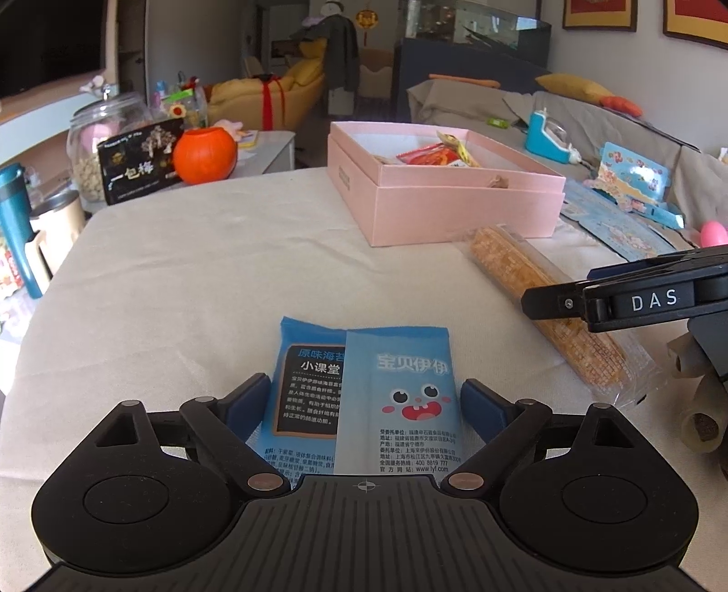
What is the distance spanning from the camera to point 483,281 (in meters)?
0.24

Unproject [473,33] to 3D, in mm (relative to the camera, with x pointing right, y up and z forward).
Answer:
(681, 1679, 1580)

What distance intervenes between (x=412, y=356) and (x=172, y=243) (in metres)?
0.22

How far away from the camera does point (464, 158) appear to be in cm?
35.3

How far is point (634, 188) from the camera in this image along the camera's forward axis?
83.0cm

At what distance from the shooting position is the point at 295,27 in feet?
14.20

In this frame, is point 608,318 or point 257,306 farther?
point 257,306

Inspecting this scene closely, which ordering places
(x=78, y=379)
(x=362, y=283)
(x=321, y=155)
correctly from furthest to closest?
(x=321, y=155), (x=362, y=283), (x=78, y=379)

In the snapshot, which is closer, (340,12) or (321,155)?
(321,155)

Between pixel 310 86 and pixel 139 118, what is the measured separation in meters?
1.34

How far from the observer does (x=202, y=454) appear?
74 mm

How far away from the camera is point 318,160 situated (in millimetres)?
2210

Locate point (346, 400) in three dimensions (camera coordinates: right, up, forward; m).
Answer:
(-0.008, -0.041, 0.136)

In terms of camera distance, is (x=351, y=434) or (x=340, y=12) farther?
(x=340, y=12)

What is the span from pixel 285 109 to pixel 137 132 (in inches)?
51.20

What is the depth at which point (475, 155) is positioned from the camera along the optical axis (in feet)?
1.34

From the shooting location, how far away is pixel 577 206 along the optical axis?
64.7cm

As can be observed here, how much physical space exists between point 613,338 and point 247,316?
0.21 m

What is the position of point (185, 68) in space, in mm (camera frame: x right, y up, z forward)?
(-1991, 2554, 2722)

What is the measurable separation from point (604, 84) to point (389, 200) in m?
1.87

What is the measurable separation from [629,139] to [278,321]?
1.42 meters

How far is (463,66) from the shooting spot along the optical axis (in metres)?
1.59

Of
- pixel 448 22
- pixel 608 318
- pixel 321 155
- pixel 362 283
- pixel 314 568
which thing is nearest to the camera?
pixel 314 568
